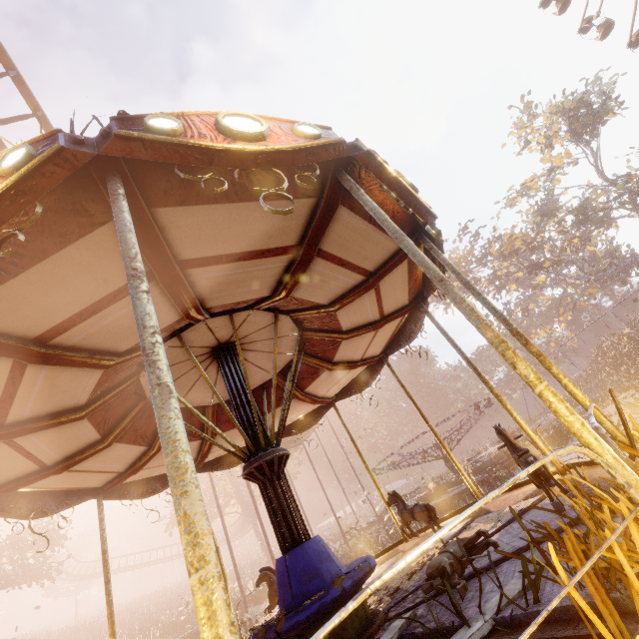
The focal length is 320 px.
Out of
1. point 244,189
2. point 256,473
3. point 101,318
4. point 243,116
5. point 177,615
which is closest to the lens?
point 243,116

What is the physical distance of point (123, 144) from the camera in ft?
6.90

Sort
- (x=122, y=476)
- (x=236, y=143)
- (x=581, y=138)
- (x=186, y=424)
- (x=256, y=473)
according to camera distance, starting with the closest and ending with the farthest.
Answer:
(x=236, y=143) → (x=256, y=473) → (x=186, y=424) → (x=122, y=476) → (x=581, y=138)

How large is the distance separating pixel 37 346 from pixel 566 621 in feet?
14.5

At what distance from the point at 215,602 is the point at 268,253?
2896 millimetres

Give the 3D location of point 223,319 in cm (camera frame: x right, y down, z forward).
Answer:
(-139, -1, 462)

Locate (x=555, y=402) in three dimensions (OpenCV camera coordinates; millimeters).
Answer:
(1319, 466, 1785)

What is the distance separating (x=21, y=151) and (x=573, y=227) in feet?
166

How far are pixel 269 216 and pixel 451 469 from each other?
25.0m

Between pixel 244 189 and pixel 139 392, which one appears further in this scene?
pixel 139 392

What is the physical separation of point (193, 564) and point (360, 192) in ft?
9.13

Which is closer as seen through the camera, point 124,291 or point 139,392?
point 124,291

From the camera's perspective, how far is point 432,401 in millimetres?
76250

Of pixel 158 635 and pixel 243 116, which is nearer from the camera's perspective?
pixel 243 116

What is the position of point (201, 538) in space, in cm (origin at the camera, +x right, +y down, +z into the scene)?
(-39, 72, 105)

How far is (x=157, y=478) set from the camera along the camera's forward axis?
7.12 meters

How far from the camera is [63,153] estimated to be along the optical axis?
79.0 inches

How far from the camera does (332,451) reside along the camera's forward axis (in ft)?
256

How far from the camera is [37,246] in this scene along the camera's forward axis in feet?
7.86

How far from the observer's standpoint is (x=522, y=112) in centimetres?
4684

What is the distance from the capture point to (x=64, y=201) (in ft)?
7.56

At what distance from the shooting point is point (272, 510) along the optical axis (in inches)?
165

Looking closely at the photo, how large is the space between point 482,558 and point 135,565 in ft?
182
